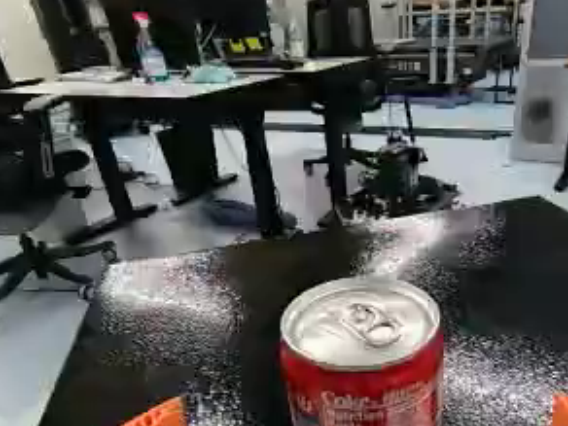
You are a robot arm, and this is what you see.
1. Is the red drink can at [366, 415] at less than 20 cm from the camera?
yep
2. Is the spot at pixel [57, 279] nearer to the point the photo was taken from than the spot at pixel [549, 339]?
nope
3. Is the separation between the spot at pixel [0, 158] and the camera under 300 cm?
yep
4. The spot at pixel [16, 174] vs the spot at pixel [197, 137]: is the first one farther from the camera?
nope
